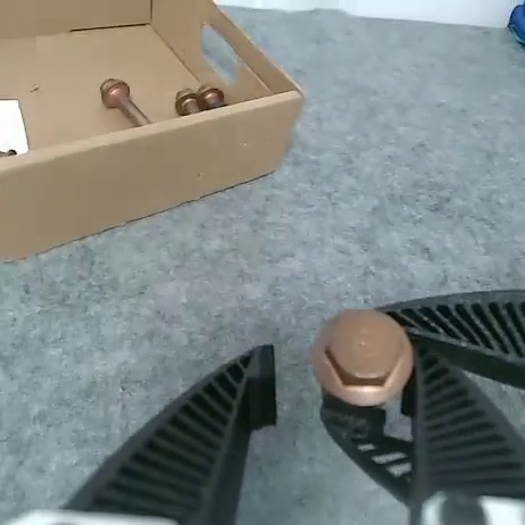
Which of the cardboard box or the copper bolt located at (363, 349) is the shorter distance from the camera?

copper bolt

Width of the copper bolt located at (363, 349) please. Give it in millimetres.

22

